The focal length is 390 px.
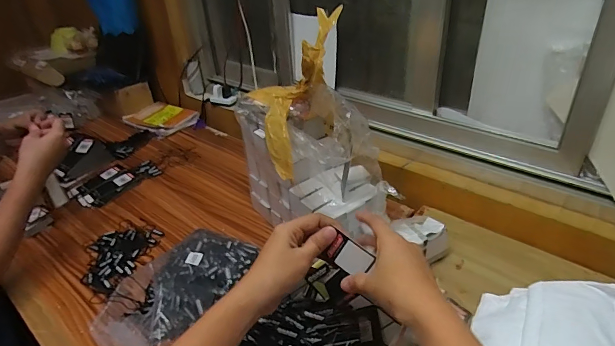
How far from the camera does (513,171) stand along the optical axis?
2.381ft

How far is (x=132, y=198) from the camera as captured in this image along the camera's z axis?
89.7 cm

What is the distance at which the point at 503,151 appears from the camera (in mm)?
726

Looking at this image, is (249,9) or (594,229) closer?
(594,229)

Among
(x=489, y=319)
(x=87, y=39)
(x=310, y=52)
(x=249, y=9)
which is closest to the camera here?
(x=489, y=319)

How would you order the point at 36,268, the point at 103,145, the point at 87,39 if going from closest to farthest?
the point at 36,268 < the point at 103,145 < the point at 87,39

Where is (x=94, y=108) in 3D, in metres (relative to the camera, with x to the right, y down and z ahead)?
(-0.695, -0.211, 1.301)

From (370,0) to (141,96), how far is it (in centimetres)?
80.1

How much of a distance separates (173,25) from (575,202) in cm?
111.3

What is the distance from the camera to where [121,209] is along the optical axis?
0.87 metres

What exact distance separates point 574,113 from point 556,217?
175 mm

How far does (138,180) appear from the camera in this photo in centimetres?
95.0

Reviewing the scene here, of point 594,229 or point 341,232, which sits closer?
point 341,232

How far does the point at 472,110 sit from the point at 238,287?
60.7cm

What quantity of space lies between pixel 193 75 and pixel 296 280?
1000mm

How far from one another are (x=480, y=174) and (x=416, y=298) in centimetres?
52.6

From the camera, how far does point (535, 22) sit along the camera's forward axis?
0.64 meters

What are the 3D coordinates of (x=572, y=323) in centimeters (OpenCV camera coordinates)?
(23.0, 13.1, 33.2)

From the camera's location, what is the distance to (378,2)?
929 mm

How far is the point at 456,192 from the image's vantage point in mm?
781

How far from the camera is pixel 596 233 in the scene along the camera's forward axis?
0.62 meters

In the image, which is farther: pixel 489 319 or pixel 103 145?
pixel 103 145

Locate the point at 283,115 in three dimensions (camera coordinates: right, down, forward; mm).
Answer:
(-36, -87, 586)
